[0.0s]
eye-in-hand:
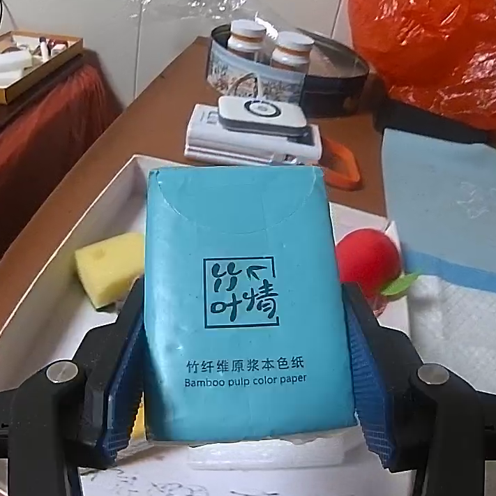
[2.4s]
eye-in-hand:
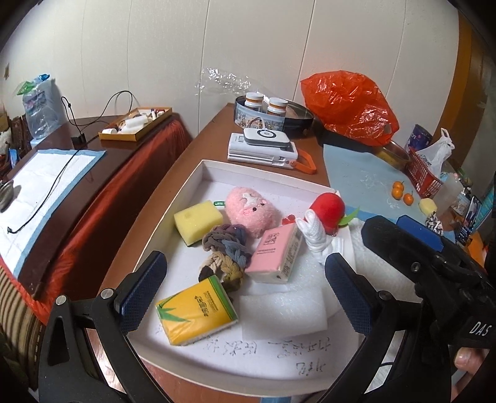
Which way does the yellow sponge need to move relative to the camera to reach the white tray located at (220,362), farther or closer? Closer.
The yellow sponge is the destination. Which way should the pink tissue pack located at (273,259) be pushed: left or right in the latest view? Left.
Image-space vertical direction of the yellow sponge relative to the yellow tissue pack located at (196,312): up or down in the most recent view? Up.
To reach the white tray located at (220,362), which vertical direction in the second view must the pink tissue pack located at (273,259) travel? Down.
